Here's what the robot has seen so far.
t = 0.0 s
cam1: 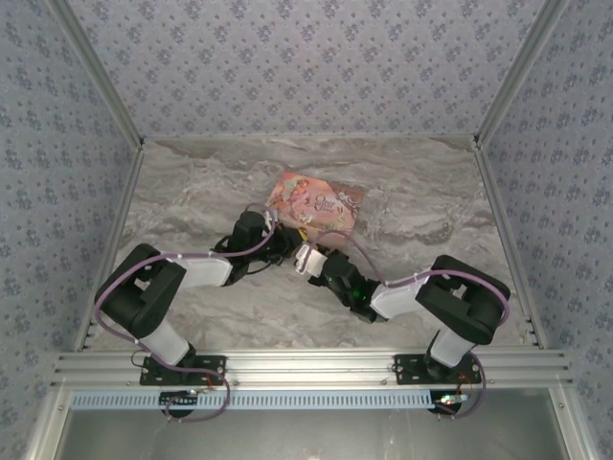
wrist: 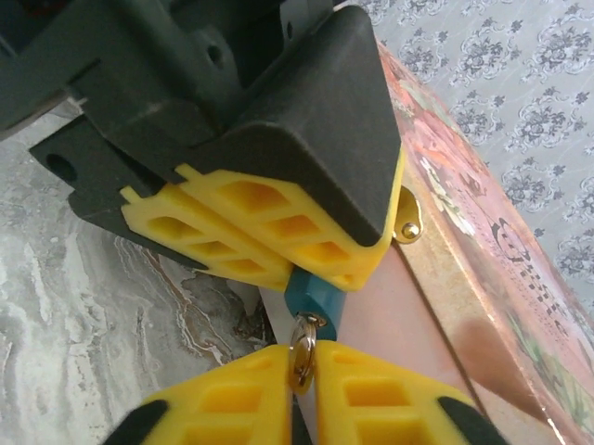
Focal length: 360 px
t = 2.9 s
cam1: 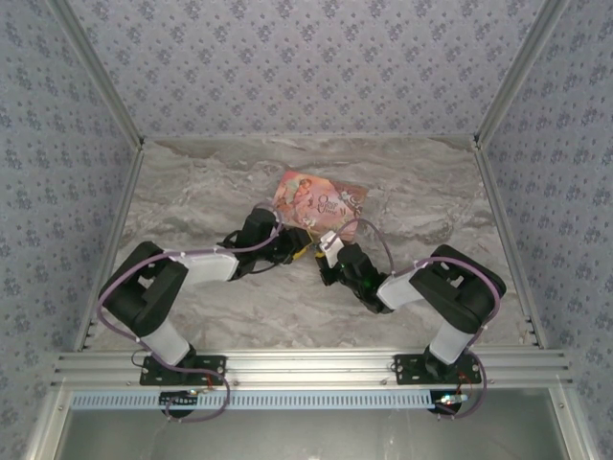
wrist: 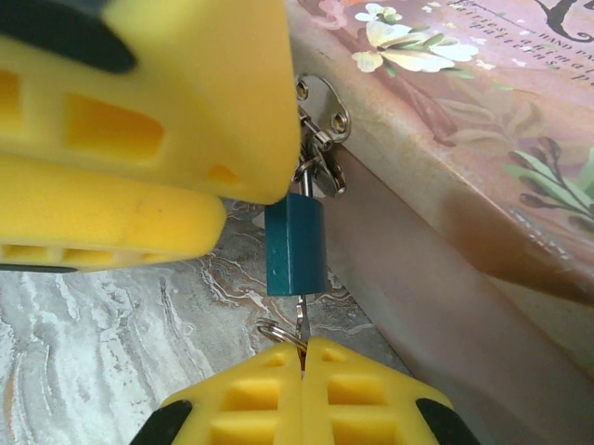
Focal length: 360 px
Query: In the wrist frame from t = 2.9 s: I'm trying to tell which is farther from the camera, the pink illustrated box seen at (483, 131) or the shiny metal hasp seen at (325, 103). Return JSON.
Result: {"value": "shiny metal hasp"}
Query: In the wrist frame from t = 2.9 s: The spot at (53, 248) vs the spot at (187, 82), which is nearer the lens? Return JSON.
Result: {"value": "spot at (187, 82)"}
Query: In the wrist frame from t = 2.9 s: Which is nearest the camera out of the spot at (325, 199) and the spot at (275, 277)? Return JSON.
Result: {"value": "spot at (275, 277)"}
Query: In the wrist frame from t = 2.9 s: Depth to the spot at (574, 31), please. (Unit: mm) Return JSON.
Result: {"value_mm": 94}
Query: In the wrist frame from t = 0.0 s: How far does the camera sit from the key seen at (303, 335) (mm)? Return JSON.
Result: {"value_mm": 90}
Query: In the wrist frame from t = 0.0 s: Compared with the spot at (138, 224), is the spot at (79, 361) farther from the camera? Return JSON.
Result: {"value": true}
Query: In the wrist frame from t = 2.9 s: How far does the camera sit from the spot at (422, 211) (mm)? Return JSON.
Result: {"value_mm": 76}
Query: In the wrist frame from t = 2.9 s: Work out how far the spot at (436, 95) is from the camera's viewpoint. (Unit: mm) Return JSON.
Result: {"value_mm": 77}
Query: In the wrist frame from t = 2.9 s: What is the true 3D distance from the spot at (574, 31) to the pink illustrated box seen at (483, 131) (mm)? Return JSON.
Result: {"value_mm": 54}
